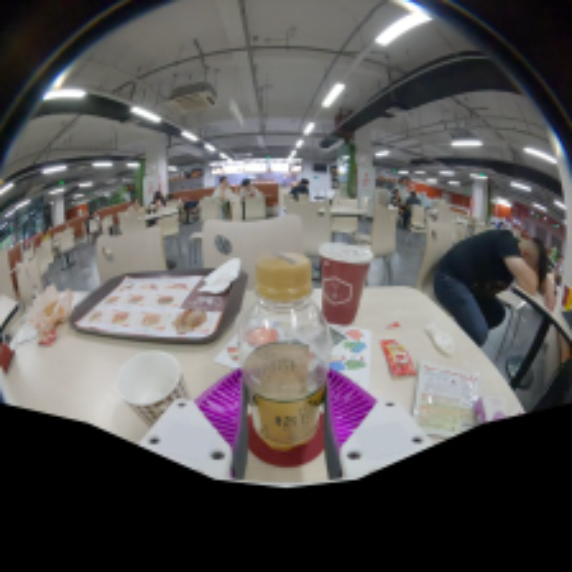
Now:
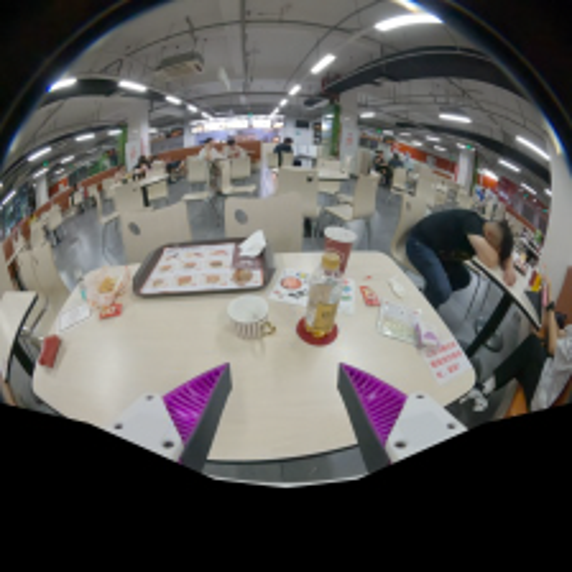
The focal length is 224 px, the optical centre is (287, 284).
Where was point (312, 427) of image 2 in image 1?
out of view
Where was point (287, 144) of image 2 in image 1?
[302, 185]
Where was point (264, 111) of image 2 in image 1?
[281, 154]
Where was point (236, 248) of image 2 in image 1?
[200, 282]
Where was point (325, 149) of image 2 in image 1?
[343, 192]
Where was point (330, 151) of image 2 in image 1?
[348, 193]
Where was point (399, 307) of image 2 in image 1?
[448, 373]
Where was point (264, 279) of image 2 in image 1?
[219, 327]
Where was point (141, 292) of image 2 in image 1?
[76, 324]
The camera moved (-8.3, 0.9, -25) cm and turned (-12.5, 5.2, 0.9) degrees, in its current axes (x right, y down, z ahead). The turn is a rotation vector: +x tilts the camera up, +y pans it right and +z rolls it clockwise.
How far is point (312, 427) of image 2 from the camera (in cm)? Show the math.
Match in image 1: out of view, so can't triangulate
Depth by eye: about 29.8 cm
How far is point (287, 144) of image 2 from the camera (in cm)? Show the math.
Match in image 1: (302, 185)
Lens distortion: too large to triangulate
Depth by eye: about 425.9 cm
